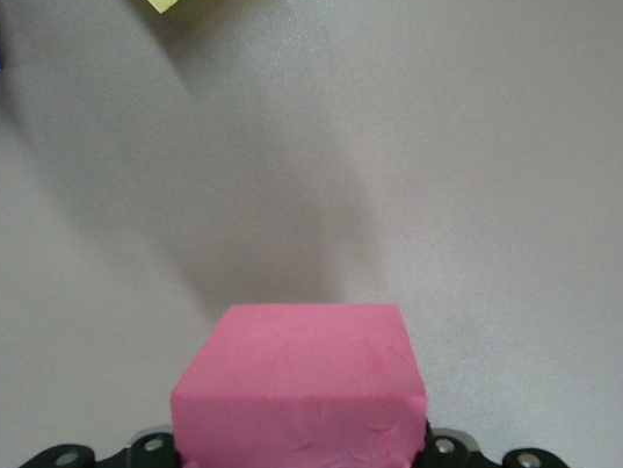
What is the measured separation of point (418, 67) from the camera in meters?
0.21

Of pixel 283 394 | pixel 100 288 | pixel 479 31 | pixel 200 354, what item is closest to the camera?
pixel 283 394

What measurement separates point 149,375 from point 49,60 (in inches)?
6.35

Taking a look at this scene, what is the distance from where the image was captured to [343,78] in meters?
0.21

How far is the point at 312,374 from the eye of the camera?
112 millimetres

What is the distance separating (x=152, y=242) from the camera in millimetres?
229

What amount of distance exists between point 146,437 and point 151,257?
125mm

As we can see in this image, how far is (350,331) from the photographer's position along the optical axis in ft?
0.45

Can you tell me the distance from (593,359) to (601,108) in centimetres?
12.7

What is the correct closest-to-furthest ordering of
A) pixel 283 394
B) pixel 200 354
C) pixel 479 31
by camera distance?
pixel 283 394 → pixel 200 354 → pixel 479 31

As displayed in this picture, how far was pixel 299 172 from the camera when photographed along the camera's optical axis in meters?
0.22

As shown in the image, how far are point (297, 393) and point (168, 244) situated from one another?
0.14 metres

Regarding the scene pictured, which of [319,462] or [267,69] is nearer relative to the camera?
[319,462]

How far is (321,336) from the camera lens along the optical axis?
0.14 meters

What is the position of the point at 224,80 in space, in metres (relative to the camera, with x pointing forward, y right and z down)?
(0.218, -0.041, -0.073)

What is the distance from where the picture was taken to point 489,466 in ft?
0.36

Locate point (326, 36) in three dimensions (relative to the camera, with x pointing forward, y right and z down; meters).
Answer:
(0.213, 0.007, -0.092)

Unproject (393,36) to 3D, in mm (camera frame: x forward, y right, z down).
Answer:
(211, 39, -93)

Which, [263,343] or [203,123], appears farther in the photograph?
[203,123]

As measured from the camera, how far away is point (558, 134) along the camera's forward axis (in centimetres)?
21.2

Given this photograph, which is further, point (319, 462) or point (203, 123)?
point (203, 123)

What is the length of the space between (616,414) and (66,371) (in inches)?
11.50

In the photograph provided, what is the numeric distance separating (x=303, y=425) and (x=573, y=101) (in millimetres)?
198
